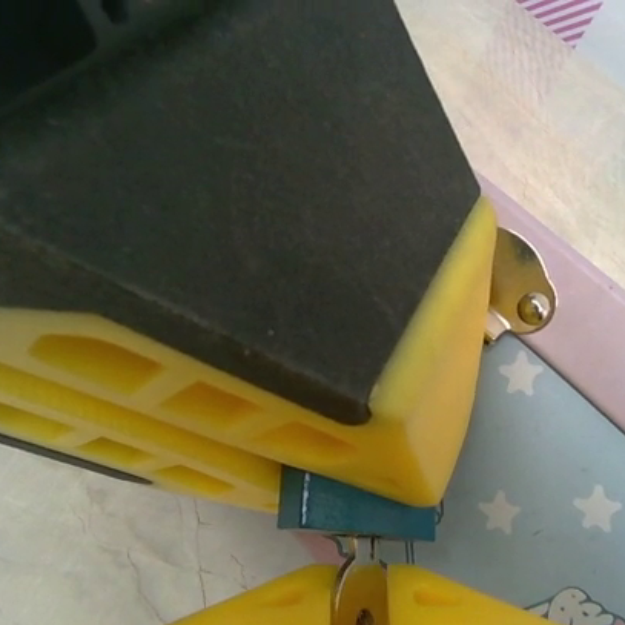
Input: If the robot picked up the padlock, would it need to carry it left or right to reach the tin seen at [604, 522]?
A: left
B: right
Output: B
Input: To reach the tin seen at [604, 522], which way would the key need to slide across the image, right or left?
A: right
B: left
Output: A
